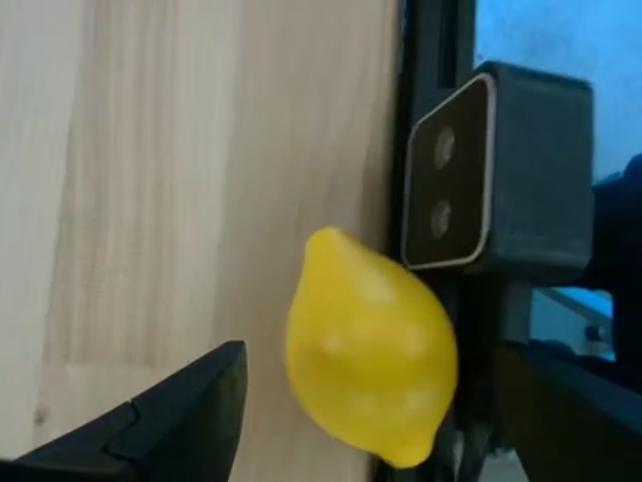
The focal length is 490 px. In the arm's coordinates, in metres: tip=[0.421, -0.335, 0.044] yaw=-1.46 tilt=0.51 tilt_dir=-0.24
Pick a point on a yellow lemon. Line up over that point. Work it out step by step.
Yellow lemon: at (370, 364)
Going straight down, the gripper lands at: (354, 361)
Offset right in the image ≈ 0.003 m
Offset up in the image ≈ 0.000 m
Image right, in the arm's axes = (cos(yaw), sin(yaw)) = (cos(-1.46), sin(-1.46)) = (0.111, -0.994)
Image up, in the arm's axes = (-sin(yaw), cos(yaw)) = (0.994, 0.111)
Move = offset right × image right + offset up × image up = 0.003 × (0.111, -0.994) + 0.000 × (0.994, 0.111) = (0.000, -0.003) m
Target = tip + move = (0.421, -0.335) + (0.000, -0.003) = (0.421, -0.338) m
Distance to move = √(0.000² + (-0.003)²) = 0.003 m
Lined up to begin with (within 0.02 m)? 0.003 < 0.02, so yes
